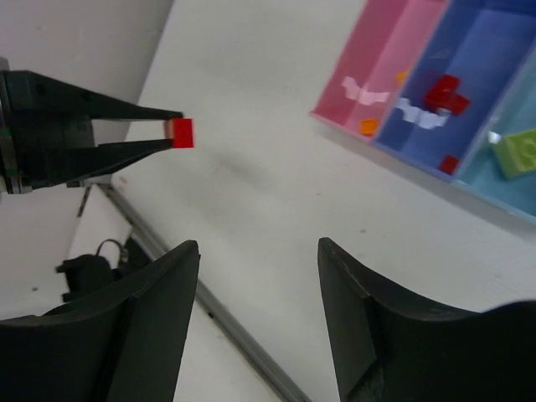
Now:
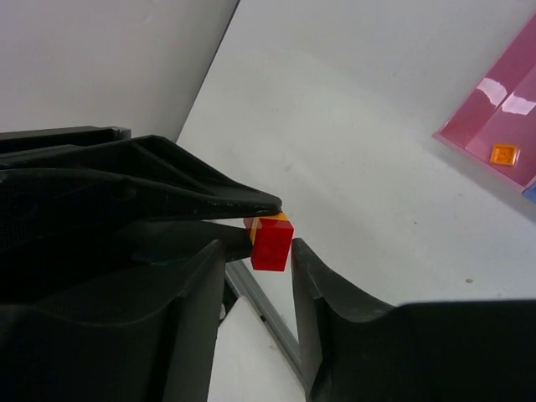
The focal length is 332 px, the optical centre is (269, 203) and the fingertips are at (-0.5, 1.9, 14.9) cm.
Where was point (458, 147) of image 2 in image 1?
[333, 123]
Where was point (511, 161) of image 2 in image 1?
[373, 130]
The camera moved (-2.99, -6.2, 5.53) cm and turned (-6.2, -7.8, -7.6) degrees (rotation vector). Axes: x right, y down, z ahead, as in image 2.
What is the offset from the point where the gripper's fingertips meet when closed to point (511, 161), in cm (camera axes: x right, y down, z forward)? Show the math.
Same point in image 1: (373, 130)
Lens distortion: small
With the camera's turn undone = (373, 130) rotated by (6.2, 7.8, 7.6) degrees = (441, 105)
Parallax in x = 441 - 511 = -70 px
Pixels from centre = 441 - 269 = 172 px
Depth = (focal length * move right - pixels from centre * move ahead) / parallax = (332 * (-2.99) - 172 * 5.53) / (-70) = (-992.68 - 951.16) / (-70) = -1943.84 / (-70) = 27.8 cm
Right of the camera: about 20.6 cm
Down from the camera: about -3.6 cm
Offset = (right, down, depth) - fingertips = (20.6, -3.6, 27.8) - (-0.5, 1.9, 14.9) = (21.1, -5.5, 12.9) cm
Between the fingers? no
